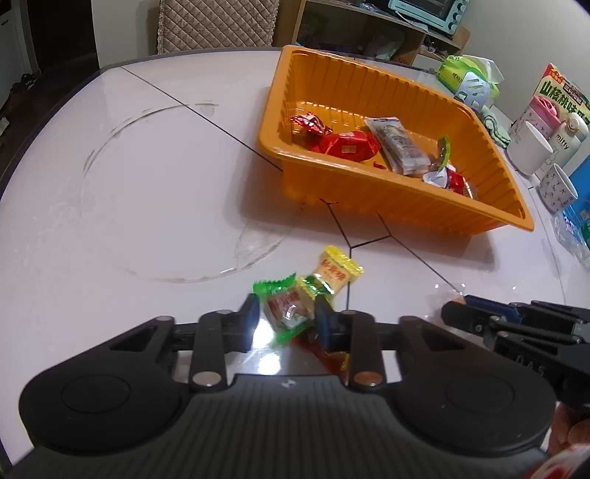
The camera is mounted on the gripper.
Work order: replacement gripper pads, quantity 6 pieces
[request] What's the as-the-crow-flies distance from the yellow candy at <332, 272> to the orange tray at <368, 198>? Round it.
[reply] 7 cm
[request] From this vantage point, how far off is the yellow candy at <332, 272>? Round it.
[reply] 19 cm
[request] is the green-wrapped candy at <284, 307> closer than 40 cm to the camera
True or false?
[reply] True
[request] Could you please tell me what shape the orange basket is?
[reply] It is roughly rectangular with rounded corners.
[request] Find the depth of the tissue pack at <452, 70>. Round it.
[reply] 50 cm
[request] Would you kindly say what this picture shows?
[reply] It shows a black gripper above a light-coloured table with small wrapped items and an orange basket on it.
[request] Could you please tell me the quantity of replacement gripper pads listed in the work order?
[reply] The work order lists 6 pieces.
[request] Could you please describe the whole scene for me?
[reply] A black gripper reaches over a pale, glossy table toward a few small wrapped items lying on its surface. Beyond them sits an orange plastic basket holding more wrapped items, with cups and a soft green-and-white pack off to the right. A quilted chair back and a wooden shelf can be seen in the background.
